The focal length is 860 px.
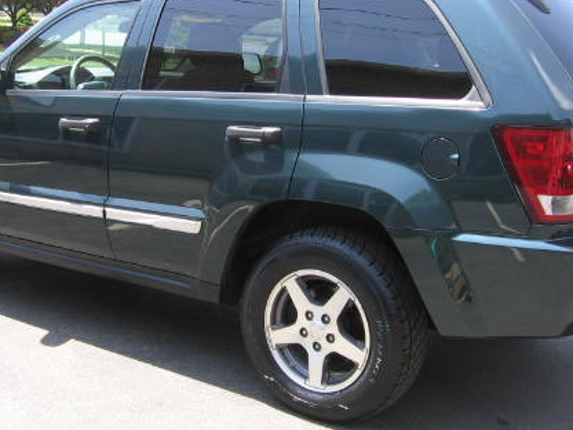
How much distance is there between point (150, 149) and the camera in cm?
399

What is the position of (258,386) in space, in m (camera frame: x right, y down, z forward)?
(-0.13, 0.79, 4.02)

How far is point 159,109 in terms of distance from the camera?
397 cm

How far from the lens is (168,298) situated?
532 cm

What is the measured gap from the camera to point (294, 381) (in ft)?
12.1

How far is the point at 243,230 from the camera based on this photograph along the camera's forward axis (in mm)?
3744

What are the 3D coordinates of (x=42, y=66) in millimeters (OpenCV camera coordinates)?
(-1345, -814, 4714)

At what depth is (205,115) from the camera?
12.5ft

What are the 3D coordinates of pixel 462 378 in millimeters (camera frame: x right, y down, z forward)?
(846, 786, 4212)

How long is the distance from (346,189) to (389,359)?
68cm

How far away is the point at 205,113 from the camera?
12.5ft

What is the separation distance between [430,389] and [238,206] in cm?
127

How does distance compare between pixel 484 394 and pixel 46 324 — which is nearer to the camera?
pixel 484 394

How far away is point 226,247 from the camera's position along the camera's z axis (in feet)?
12.4

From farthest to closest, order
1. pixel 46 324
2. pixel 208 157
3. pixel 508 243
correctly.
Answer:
pixel 46 324
pixel 208 157
pixel 508 243

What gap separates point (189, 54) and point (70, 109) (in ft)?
2.41

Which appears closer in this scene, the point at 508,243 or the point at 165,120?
the point at 508,243

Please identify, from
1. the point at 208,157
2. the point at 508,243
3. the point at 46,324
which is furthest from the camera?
the point at 46,324

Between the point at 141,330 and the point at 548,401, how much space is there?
213cm

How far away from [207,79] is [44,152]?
106 cm

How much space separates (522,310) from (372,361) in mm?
625

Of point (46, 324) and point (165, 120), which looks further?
point (46, 324)

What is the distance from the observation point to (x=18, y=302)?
5.12 meters
